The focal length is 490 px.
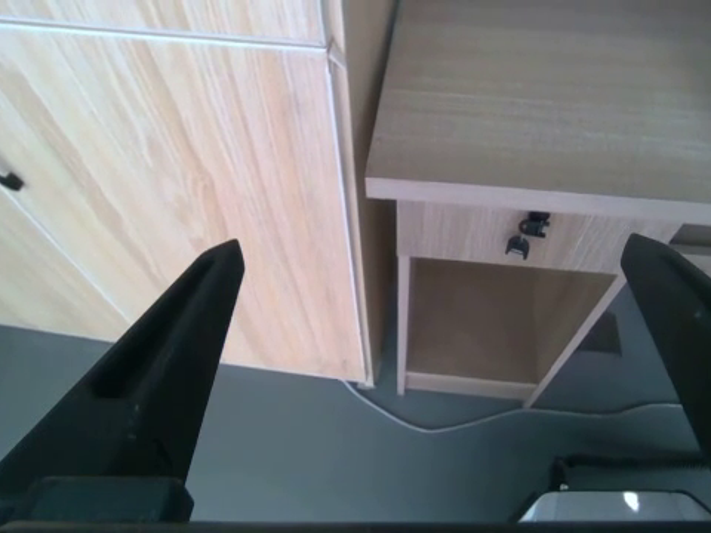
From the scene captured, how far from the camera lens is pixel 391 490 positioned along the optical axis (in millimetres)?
979

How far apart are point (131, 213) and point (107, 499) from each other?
0.636 metres

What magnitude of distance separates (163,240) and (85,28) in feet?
1.005

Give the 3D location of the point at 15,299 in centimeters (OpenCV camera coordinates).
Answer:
(-64.4, 6.4, 97.7)

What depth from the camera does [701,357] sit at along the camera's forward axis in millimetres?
95

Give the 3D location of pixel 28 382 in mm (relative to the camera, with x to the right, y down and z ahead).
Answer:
(-746, 268, 1172)

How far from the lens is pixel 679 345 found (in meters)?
0.104

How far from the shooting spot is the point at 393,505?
0.965m

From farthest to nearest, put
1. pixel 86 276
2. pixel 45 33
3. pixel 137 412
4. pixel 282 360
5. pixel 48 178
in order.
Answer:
1. pixel 282 360
2. pixel 86 276
3. pixel 48 178
4. pixel 45 33
5. pixel 137 412

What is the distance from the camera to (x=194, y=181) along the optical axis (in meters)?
0.569

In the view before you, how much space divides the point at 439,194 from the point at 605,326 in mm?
876

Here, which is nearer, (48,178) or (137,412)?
(137,412)

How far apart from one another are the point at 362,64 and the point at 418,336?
642 mm

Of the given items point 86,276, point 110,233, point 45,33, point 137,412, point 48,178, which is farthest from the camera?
point 86,276

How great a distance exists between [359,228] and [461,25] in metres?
0.285

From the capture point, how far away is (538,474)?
3.203 ft

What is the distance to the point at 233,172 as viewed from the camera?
545mm

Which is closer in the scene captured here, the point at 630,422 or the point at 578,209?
the point at 578,209

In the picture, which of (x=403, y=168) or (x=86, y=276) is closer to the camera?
(x=403, y=168)

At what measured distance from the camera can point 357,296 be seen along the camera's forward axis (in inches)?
28.64

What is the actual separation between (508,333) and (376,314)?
1.043 ft

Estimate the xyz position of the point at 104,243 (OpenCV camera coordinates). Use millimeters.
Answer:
(-353, -32, 721)

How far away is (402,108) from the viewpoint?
52.3 cm
